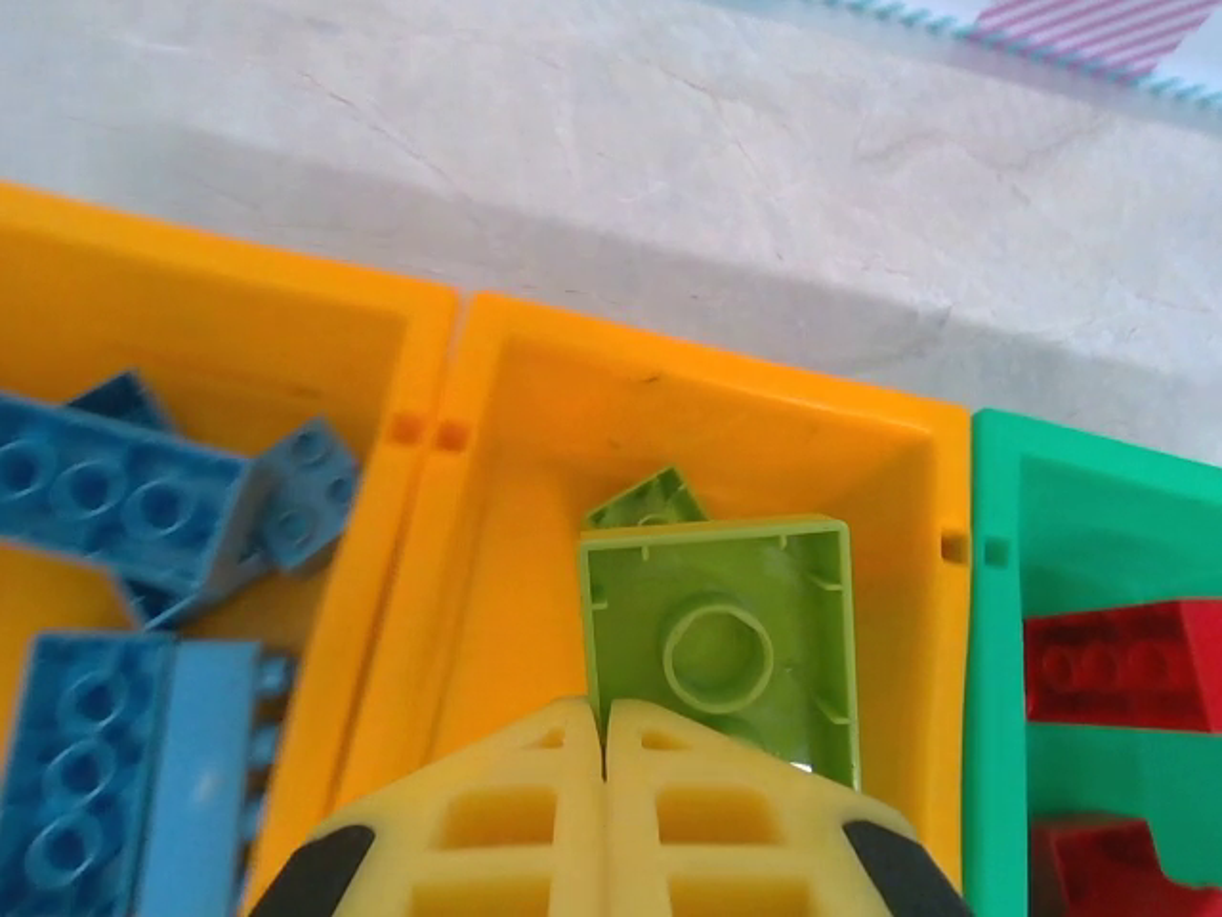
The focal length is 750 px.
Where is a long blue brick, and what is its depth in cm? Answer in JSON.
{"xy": [218, 746], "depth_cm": 16.9}
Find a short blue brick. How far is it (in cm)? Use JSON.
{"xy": [308, 511], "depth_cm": 19.9}
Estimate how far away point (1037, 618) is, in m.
0.23
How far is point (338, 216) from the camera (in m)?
0.25
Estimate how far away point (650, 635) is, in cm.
9.9
